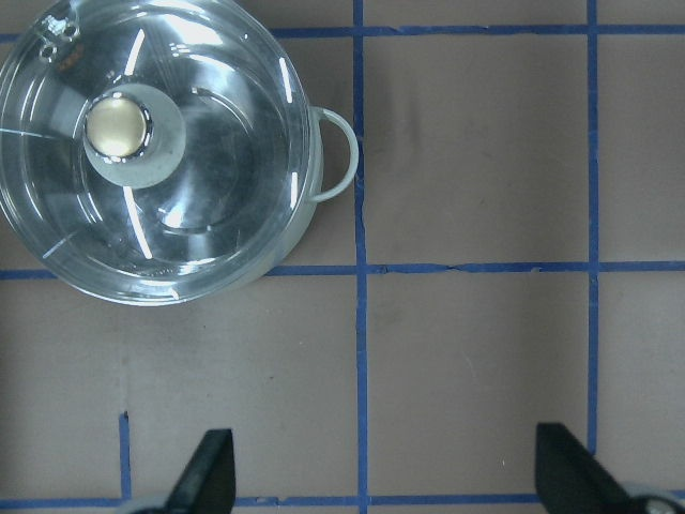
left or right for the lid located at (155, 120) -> left
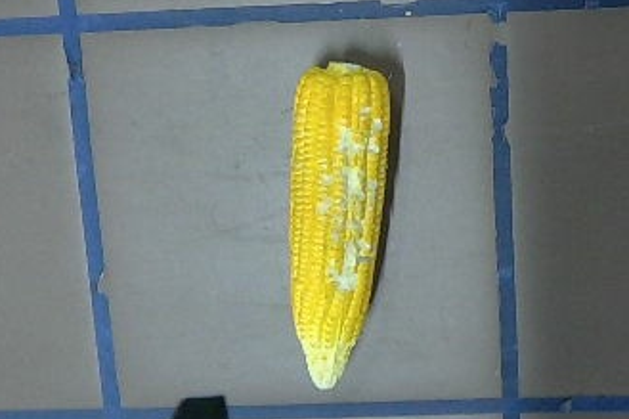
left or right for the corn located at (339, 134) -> left
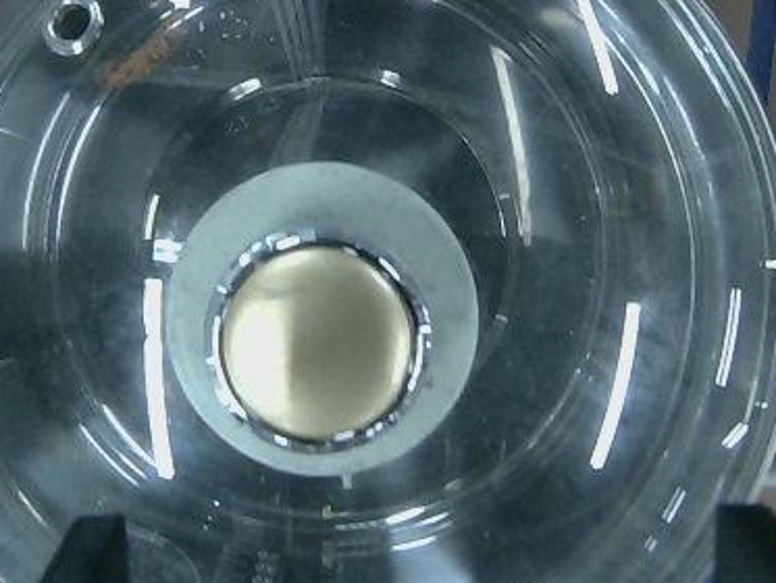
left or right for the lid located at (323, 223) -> left
